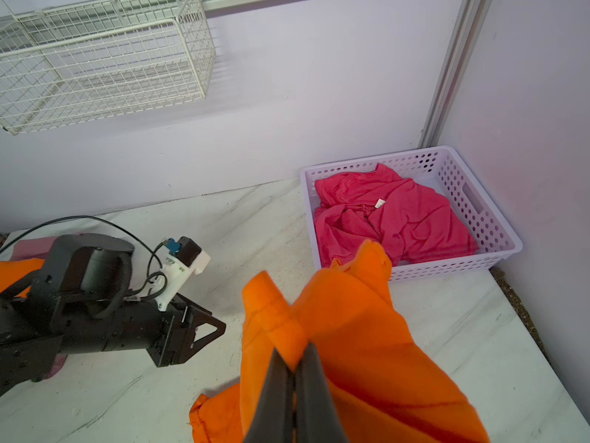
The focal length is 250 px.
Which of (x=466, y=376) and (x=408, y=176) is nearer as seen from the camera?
(x=466, y=376)

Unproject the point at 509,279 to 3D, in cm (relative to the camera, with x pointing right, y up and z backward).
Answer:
(39.6, -9.9, -46.5)

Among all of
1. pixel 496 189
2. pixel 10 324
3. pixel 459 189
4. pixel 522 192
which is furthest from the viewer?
pixel 459 189

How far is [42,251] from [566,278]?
36.91 inches

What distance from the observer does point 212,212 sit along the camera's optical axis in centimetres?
62.5

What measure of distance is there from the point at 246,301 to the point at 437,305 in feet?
1.497

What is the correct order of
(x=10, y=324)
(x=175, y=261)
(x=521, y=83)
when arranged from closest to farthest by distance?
(x=10, y=324) → (x=175, y=261) → (x=521, y=83)

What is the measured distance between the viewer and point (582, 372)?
362 millimetres

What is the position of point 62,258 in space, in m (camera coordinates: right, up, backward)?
(-0.229, -0.034, -0.242)

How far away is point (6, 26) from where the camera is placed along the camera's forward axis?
0.343 metres

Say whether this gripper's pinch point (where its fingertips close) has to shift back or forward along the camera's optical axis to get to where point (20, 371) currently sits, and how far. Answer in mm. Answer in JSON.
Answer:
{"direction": "forward", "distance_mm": 113}

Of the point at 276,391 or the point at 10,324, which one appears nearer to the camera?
the point at 276,391

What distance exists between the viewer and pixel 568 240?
348 millimetres

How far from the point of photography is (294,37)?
1.396 feet

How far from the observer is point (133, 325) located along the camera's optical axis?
29.6 cm

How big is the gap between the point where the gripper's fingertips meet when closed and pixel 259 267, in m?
0.437

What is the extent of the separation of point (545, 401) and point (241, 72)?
67.7 cm

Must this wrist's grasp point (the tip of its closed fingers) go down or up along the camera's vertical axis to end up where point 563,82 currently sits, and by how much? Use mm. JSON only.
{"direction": "up", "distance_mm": 217}

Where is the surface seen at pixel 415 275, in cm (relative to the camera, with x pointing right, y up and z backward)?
(21.5, -8.9, -45.0)

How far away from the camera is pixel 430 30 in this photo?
1.474 ft

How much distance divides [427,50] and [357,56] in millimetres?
138

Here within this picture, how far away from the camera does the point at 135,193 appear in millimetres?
625

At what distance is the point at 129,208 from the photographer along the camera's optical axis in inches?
26.07

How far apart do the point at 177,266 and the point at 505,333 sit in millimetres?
520

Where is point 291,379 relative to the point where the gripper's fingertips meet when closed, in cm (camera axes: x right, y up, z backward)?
(-0.1, 0.3, 1.8)

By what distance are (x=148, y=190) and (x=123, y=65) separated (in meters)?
0.287

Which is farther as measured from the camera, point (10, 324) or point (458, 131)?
point (458, 131)
